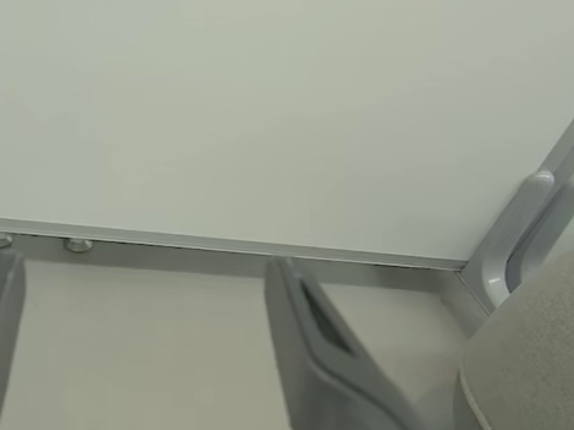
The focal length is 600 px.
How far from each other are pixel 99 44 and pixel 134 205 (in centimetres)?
20.6

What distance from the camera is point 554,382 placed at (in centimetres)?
57.2

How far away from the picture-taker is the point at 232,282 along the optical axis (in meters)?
0.841

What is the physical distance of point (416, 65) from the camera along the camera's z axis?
716mm

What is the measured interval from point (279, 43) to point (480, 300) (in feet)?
1.641

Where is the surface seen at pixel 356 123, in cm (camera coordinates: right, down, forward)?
(7.6, -10.5, 73.7)

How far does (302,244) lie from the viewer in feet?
2.732

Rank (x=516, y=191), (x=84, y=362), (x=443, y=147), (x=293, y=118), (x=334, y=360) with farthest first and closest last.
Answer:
(x=516, y=191)
(x=443, y=147)
(x=293, y=118)
(x=84, y=362)
(x=334, y=360)

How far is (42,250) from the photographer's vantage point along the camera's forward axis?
751 mm

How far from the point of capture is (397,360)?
2.762 ft

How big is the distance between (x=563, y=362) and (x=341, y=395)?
21.53 inches

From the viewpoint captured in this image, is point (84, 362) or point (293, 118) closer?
point (84, 362)

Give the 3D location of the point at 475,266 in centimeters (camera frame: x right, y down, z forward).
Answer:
(26.2, 7.5, 94.9)

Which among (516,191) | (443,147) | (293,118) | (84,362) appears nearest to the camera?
(84,362)

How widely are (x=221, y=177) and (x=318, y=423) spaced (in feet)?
2.126

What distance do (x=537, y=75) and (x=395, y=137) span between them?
0.557ft

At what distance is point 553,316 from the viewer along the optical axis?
0.592 meters

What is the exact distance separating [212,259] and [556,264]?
41.9 cm

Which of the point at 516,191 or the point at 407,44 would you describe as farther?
the point at 516,191

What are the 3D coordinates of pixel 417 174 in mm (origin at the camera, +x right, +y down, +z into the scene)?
(158, -50, 818)

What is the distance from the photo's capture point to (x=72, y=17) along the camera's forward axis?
548 mm

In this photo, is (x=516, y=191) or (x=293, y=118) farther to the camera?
(x=516, y=191)

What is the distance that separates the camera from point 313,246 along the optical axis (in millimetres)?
843
